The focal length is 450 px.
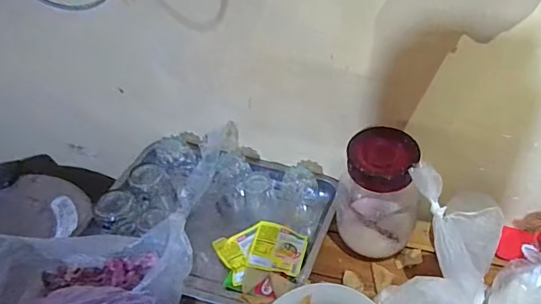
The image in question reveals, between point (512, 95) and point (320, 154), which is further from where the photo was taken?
point (320, 154)

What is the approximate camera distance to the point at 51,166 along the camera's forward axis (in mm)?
1173

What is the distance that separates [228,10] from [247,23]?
3.0 cm

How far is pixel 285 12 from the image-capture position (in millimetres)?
644

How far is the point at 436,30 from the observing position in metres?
0.563

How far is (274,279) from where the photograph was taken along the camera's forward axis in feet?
2.323

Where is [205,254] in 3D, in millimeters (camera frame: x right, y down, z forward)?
(-111, 185, 836)

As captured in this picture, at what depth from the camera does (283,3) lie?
0.636m

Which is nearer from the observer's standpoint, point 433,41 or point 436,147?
point 433,41

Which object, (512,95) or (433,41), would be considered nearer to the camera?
(433,41)

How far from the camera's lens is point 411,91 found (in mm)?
637

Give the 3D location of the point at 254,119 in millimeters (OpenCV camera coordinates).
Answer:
(-23, -55, 826)

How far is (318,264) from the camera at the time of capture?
0.718 meters

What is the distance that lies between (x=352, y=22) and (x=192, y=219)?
0.423 m

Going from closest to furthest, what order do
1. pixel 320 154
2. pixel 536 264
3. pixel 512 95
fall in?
pixel 536 264, pixel 512 95, pixel 320 154

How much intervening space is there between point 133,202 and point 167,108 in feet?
1.326

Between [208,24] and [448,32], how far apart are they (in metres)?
0.341

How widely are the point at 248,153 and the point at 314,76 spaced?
23.8cm

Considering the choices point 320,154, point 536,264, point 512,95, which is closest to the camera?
point 536,264

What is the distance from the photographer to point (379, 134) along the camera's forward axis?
2.146 feet

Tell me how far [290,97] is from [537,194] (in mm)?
428

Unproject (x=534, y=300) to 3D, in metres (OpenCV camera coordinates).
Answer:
(0.341, 0.192, 0.524)

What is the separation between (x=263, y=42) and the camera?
0.695 metres
